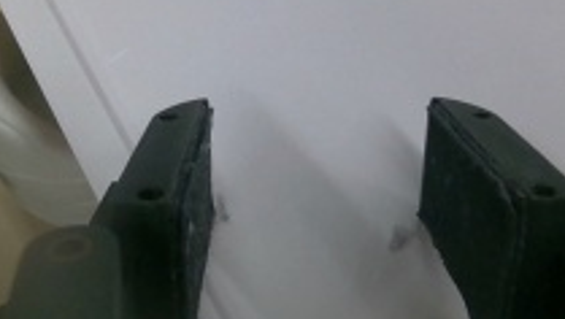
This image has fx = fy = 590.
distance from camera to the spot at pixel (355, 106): 125 mm.
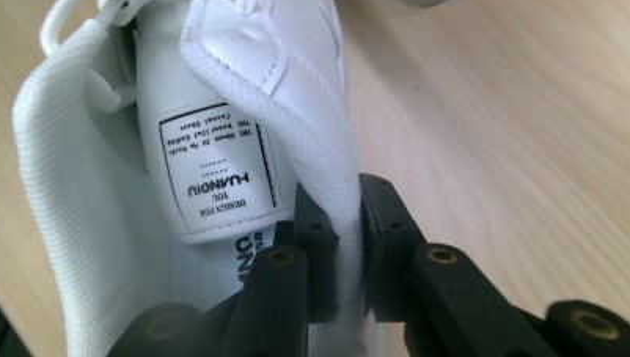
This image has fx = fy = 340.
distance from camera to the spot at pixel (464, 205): 200 mm.
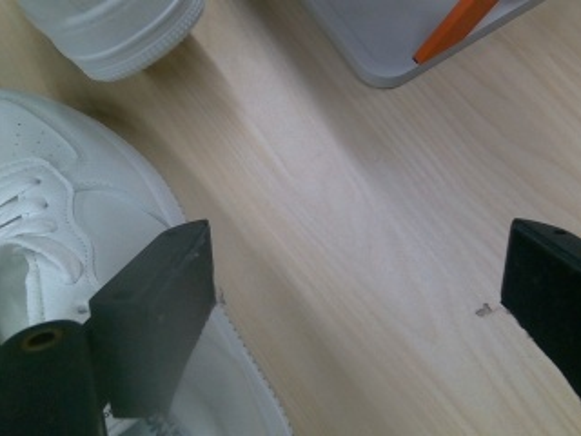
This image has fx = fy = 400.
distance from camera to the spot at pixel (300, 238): 238 mm.
